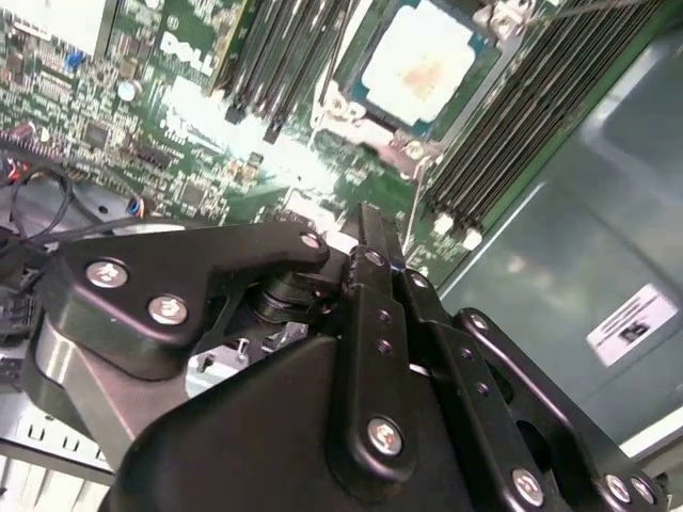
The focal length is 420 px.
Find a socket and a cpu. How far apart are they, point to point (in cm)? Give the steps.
Socket: pixel (358, 124), depth ~ 21.8 cm
Cpu: pixel (422, 62), depth ~ 20.0 cm
Difference in the image plane ~ 3.8 cm
Depth difference = 21.8 - 20.0 = 1.8 cm
Total distance = sqrt(difference in the image plane**2 + depth difference**2) = sqrt(3.8**2 + 1.8**2) = 4.2 cm
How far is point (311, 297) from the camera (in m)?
0.116
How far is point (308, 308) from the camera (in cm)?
11.6
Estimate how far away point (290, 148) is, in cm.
23.1
